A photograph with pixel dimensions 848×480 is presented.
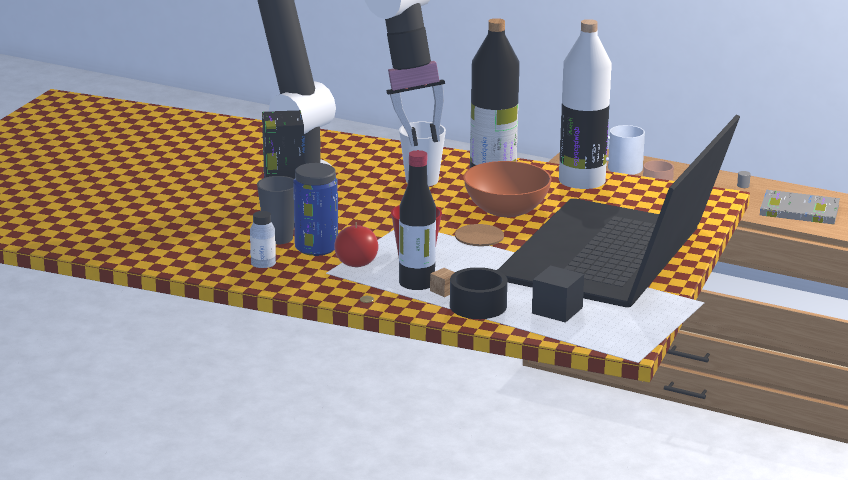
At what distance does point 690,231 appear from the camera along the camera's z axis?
3297 mm

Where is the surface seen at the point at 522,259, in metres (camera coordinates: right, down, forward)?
(0.167, 0.033, 3.199)

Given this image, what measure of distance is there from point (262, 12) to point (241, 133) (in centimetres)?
41.7

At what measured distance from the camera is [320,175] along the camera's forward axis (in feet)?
10.439

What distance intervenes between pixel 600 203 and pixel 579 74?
23.7cm

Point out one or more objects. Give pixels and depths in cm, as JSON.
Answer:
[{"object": "cup", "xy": [278, 205], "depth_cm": 323.8}, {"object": "bottle", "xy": [585, 111], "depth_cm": 344.8}]

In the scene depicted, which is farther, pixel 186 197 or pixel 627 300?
pixel 186 197

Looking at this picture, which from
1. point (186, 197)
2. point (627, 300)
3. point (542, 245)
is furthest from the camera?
point (186, 197)

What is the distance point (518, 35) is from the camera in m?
5.955

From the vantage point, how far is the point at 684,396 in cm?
460.0

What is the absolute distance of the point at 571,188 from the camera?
11.527 feet

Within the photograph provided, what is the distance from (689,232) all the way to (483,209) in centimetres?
37.0

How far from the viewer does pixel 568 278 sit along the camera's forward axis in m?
3.020

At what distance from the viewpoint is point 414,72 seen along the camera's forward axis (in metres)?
3.250

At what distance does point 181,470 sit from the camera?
4325 millimetres

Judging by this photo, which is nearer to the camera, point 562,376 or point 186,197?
point 186,197

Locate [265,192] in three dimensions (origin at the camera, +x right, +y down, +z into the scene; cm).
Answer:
(-27.2, -8.1, 323.1)

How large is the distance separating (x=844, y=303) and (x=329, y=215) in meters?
1.680
